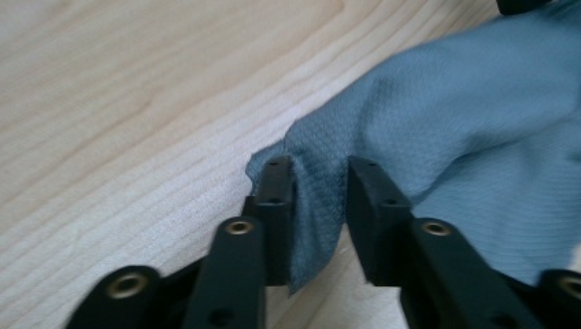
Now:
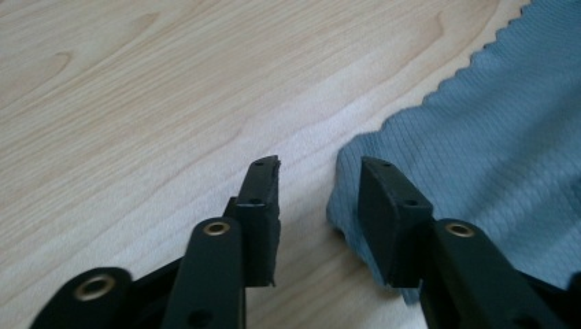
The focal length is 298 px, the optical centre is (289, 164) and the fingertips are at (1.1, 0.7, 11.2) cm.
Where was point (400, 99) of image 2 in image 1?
[302, 66]
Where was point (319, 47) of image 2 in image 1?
[229, 25]
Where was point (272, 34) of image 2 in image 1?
[184, 16]
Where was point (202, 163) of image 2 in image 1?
[111, 134]
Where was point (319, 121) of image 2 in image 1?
[226, 89]
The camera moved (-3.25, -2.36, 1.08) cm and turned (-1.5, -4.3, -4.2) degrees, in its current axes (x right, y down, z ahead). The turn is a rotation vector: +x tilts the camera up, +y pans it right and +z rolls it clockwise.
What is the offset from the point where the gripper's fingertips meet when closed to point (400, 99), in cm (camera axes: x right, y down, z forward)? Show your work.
Match in image 1: (302, 66)
Lens distortion: small
With the camera's turn undone = (302, 66) rotated by (1.5, 4.3, 4.2) degrees = (332, 59)
Disparity in x = 332 − 400 = -68 px
Pixels from centre = 332 − 289 = 43 px
Depth = (focal length × move right − pixels from centre × move ahead) / disparity = (298 × (-3.25) − 43 × 1.08) / (-68) = (-968.5 − 46.44) / (-68) = -1014.94 / (-68) = 14.9 cm
Right of the camera = (x − centre x) × depth / focal length = (400 − 289) × 14.9 / 298 = 5.6 cm
Down from the camera = (y − centre y) × depth / focal length = (99 − 164) × 14.9 / 298 = -3.2 cm
From the fingertips = (right, down, depth) − fingertips = (5.6, -3.2, 14.9) − (1.1, 0.7, 11.2) = (4.5, -3.9, 3.7) cm
Is that point where the fingertips would close? no
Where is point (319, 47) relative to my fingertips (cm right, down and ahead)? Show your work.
Match in image 1: (229, 25)
Lens distortion: small
With the camera's turn undone = (229, 25) rotated by (1.5, 4.3, 4.2) degrees = (262, 14)
Disparity in x = 262 − 319 = -57 px
Pixels from centre = 262 − 289 = -27 px
Depth = (focal length × move right − pixels from centre × move ahead) / disparity = (298 × (-3.25) − (-27) × 1.08) / (-57) = (-968.5 − (-29.16)) / (-57) = -939.34 / (-57) = 16.5 cm
Right of the camera = (x − centre x) × depth / focal length = (319 − 289) × 16.5 / 298 = 1.7 cm
Down from the camera = (y − centre y) × depth / focal length = (47 − 164) × 16.5 / 298 = -6.5 cm
From the fingertips = (right, down, depth) − fingertips = (1.7, -6.5, 16.5) − (1.1, 0.7, 11.2) = (0.6, -7.2, 5.3) cm
Is that point where the fingertips would close? no
